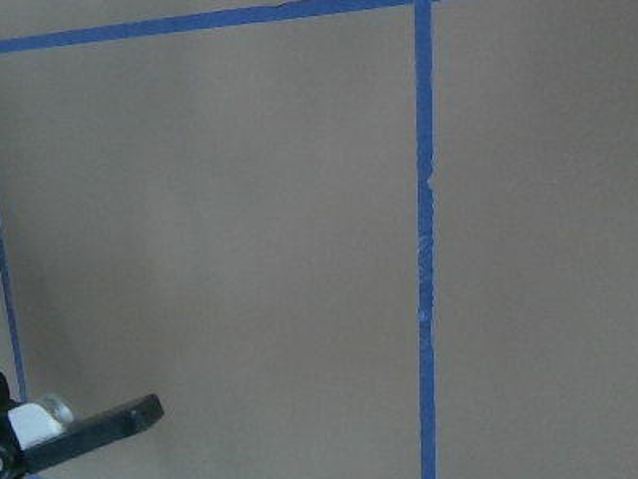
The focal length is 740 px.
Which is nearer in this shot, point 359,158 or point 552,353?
point 552,353

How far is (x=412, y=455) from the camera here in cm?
47.6

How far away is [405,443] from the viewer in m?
0.477

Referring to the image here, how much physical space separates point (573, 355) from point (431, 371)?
85mm

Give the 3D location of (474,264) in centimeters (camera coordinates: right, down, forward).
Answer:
(8.9, 1.4, 42.9)

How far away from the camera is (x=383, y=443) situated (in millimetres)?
485

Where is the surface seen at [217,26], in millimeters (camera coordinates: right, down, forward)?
(-65, -137, 474)

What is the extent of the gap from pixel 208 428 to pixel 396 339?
180mm

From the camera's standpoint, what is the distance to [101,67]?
0.526 m

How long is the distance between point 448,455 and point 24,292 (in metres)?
0.377

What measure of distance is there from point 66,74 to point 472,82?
12.08 inches

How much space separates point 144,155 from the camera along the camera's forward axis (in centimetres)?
52.6

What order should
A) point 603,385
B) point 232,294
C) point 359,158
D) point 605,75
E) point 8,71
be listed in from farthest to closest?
point 8,71 > point 232,294 > point 359,158 > point 603,385 > point 605,75

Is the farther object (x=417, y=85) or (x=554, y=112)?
(x=417, y=85)

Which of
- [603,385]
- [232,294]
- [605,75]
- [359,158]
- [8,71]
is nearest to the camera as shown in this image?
[605,75]

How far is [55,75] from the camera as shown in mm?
549

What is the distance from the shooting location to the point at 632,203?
0.383 meters

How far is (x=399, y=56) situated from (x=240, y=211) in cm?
15.1

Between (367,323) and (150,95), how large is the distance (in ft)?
0.715

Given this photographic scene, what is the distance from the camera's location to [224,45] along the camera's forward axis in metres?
0.475

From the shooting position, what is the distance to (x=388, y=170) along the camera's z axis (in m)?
0.441

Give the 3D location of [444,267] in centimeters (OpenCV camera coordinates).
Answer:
(7.4, 1.7, 43.9)

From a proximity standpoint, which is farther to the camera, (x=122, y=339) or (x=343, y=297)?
(x=122, y=339)
